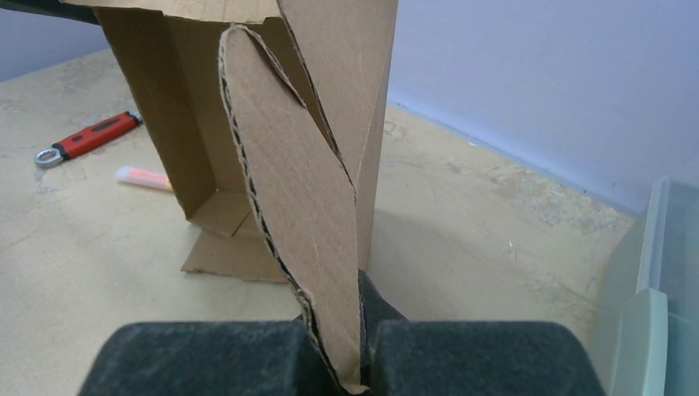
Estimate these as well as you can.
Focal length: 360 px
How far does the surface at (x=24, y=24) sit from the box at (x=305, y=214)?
83.8 centimetres
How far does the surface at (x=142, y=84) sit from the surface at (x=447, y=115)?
44.2 centimetres
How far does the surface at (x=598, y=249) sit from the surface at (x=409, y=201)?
22.8 centimetres
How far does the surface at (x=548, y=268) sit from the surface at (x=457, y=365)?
42.3 centimetres
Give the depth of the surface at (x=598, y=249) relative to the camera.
41.7 centimetres
